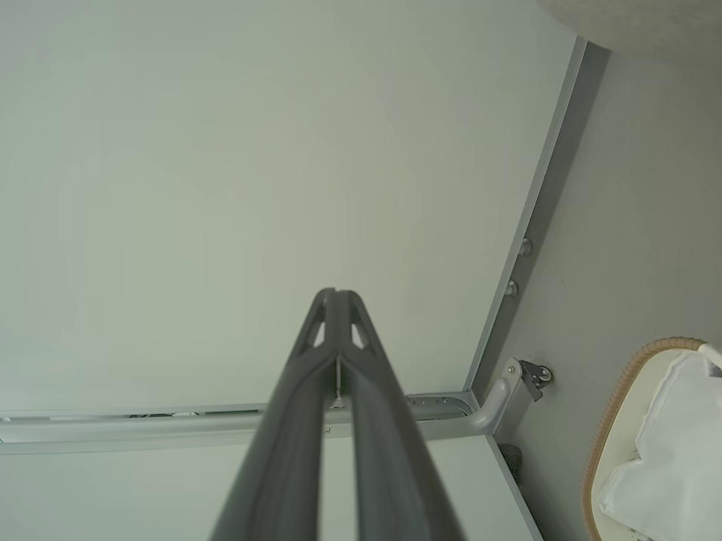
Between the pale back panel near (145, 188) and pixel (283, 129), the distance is twenty-four centimetres.
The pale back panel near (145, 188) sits fifty-six centimetres from the camera.
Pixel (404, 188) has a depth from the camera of sixty-four centimetres.
